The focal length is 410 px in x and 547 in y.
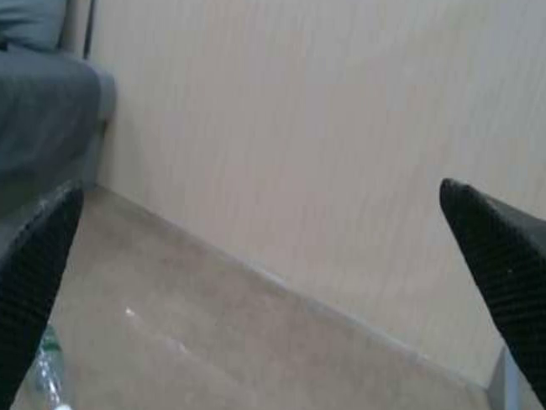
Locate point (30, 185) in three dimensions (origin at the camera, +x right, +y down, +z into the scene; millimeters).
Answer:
(-599, -35, 948)

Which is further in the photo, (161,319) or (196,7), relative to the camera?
(196,7)

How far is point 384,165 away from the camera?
1073 millimetres

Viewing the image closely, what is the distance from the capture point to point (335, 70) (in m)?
1.057

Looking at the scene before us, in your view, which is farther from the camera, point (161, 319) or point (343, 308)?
point (343, 308)

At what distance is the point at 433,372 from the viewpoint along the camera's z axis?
1121 millimetres

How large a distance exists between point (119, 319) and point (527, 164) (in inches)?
37.27

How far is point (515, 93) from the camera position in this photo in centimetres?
98.1

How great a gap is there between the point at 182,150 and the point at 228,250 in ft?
0.853

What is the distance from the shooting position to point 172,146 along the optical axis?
119.3 cm

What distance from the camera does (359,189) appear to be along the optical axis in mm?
1098

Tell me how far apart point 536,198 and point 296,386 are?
647 mm

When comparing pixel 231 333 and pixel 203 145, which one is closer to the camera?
pixel 231 333

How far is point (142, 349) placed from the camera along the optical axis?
0.767 meters

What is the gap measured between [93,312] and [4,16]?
689 mm

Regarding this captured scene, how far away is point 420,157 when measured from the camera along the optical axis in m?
1.050

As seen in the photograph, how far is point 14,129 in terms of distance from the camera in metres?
0.843

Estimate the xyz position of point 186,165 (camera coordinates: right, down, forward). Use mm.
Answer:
(-259, -88, 1193)

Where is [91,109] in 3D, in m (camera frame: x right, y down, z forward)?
(-0.522, -0.206, 1.117)

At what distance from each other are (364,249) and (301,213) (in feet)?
0.580

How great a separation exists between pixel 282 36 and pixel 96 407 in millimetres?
786
